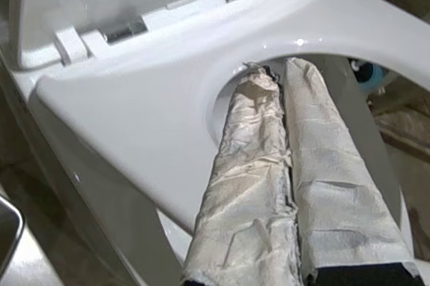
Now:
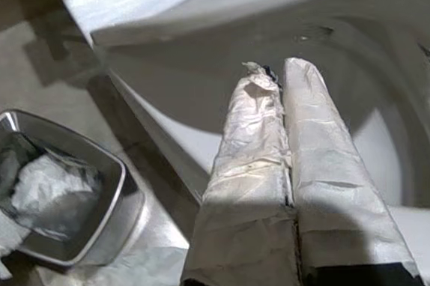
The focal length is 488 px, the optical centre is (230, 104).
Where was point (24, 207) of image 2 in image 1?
out of view
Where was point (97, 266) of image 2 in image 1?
out of view
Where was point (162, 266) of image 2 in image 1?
out of view
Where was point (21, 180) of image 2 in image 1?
out of view
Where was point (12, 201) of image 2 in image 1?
out of view
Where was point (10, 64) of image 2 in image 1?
out of view
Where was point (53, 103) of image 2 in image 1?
out of view
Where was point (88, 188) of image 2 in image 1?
out of view
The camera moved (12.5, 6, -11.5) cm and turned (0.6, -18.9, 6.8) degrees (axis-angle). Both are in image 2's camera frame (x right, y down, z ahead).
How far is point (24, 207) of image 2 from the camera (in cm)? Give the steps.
Match in image 1: out of view, so can't triangulate
Depth: about 82.8 cm
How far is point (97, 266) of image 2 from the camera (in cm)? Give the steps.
Match in image 1: out of view, so can't triangulate
Depth: about 91.8 cm
